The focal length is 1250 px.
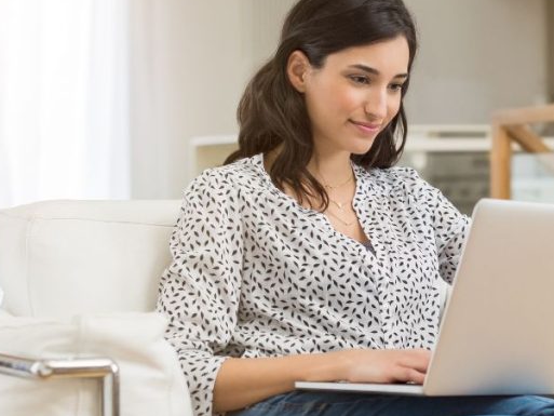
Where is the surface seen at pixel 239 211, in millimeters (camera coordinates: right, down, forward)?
(-55, 5, 1849)

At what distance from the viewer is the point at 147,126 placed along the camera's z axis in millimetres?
4845

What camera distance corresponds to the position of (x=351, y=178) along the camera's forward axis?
6.69 feet

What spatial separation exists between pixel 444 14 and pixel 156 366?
5.10 m

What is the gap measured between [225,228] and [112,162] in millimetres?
2621

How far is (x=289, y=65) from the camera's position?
1963 mm

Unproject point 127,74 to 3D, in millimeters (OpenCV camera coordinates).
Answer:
(-549, -495, 4680)

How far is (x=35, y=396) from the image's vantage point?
1.42m

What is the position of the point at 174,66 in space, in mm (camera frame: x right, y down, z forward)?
(-421, -584, 5208)

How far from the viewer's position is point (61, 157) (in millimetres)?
4035

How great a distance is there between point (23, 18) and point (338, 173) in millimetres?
2182

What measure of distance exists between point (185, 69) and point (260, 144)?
10.9 ft

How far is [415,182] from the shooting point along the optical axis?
2.13m

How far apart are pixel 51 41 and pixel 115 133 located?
0.46 m

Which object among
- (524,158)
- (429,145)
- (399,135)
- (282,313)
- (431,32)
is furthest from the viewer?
(431,32)

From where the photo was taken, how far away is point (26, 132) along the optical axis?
3.83 m

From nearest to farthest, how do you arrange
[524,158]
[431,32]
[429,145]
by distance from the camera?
[524,158] → [429,145] → [431,32]

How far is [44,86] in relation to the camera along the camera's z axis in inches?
159

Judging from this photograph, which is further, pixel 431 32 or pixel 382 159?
pixel 431 32

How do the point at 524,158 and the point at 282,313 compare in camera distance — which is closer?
the point at 282,313

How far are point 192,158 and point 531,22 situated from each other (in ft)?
8.35

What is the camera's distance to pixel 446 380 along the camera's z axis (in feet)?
4.93

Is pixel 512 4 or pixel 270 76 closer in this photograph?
pixel 270 76
